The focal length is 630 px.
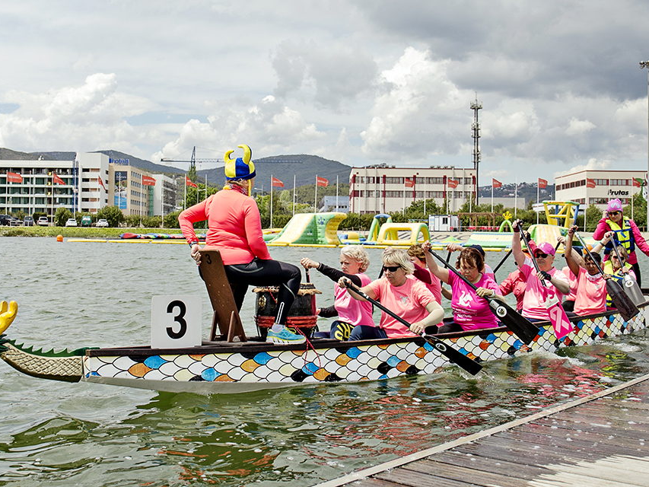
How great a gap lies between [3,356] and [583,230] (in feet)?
236

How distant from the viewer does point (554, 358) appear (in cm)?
857

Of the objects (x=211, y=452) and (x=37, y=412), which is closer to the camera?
(x=211, y=452)

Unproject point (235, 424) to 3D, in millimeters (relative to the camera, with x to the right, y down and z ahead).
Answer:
(-812, 1648, 5700)

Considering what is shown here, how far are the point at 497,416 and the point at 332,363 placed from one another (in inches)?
65.6

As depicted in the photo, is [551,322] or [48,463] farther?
[551,322]

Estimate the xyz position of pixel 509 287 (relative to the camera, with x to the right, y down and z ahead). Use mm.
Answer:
(2633, 624, 8938)

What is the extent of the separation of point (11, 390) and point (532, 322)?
640cm

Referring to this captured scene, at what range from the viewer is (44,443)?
17.3ft

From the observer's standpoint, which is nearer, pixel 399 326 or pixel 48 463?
pixel 48 463

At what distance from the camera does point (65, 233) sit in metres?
67.1

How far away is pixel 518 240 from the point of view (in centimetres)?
806

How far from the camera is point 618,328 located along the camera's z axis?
33.9 feet

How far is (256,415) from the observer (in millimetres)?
5943

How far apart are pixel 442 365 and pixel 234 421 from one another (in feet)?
8.67

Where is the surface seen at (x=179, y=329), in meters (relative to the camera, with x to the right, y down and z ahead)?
(-1.29, 0.77, 5.59)

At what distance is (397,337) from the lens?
6.81 m

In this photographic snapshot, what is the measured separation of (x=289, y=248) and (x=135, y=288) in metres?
27.4

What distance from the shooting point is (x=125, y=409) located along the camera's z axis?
6.22m

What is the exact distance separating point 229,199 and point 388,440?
259 cm

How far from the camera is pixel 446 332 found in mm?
7271

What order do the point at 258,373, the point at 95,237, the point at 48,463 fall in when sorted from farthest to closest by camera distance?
the point at 95,237 > the point at 258,373 > the point at 48,463

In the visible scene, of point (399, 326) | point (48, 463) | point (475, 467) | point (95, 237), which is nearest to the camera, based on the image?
point (475, 467)
